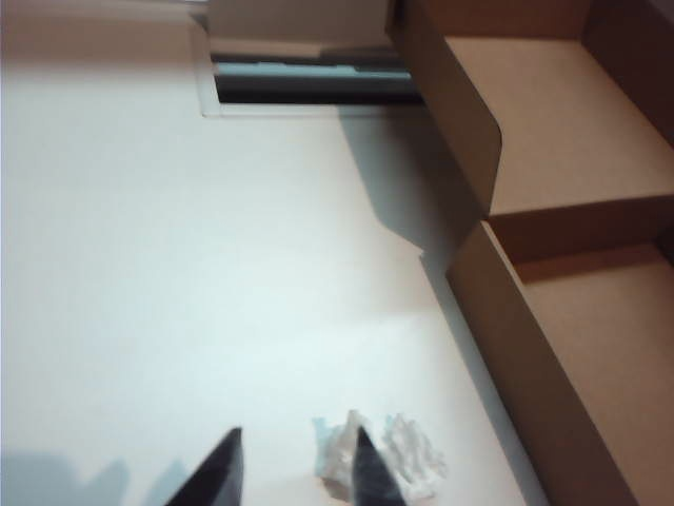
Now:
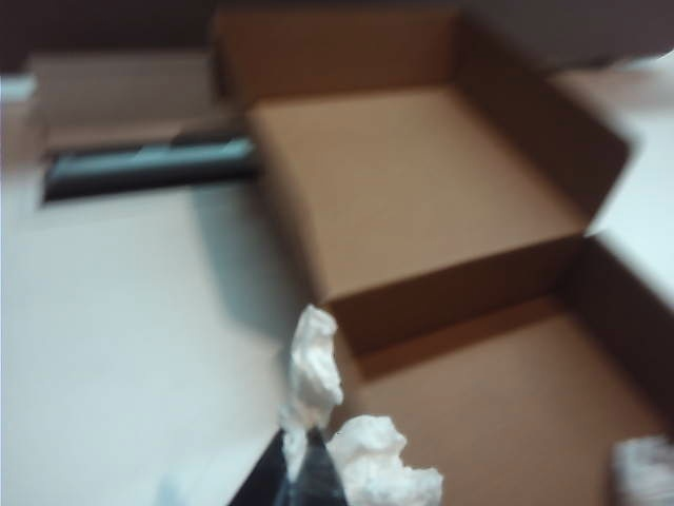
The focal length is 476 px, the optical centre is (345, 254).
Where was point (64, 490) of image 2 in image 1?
[270, 331]
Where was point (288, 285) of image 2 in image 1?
[425, 202]
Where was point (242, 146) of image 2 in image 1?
[380, 73]
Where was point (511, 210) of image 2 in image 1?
[638, 160]
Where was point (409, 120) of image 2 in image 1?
[545, 66]
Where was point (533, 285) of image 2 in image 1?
[641, 231]
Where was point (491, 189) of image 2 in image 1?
[621, 139]
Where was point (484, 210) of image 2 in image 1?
[616, 156]
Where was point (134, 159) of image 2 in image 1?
[286, 73]
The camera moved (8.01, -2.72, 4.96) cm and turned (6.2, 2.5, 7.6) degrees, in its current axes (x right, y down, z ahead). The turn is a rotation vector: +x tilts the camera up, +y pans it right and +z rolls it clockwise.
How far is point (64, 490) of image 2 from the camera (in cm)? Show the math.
Match in image 1: (270, 331)
Lens distortion: small
Corrected for the turn = (270, 331) rotated by (-6.2, -2.5, -7.6) degrees = (261, 397)
Parallax in x = 261 - 64 = 197 px
Pixels from centre = 261 - 345 = -84 px
Depth = (focal length * move right - pixels from centre * move ahead) / parallax = (476 * 8.01 - (-84) * 4.96) / 197 = (3812.76 - (-416.64)) / 197 = 4229.4 / 197 = 21.5 cm
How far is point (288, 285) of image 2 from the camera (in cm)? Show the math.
Match in image 1: (425, 202)
Lens distortion: small
Corrected for the turn = (425, 202) rotated by (-6.2, -2.5, -7.6) degrees = (399, 245)
Parallax in x = 399 - 288 = 111 px
Pixels from centre = 399 - 345 = 54 px
Depth = (focal length * move right - pixels from centre * move ahead) / parallax = (476 * 8.01 - 54 * 4.96) / 111 = (3812.76 - 267.84) / 111 = 3544.92 / 111 = 31.9 cm
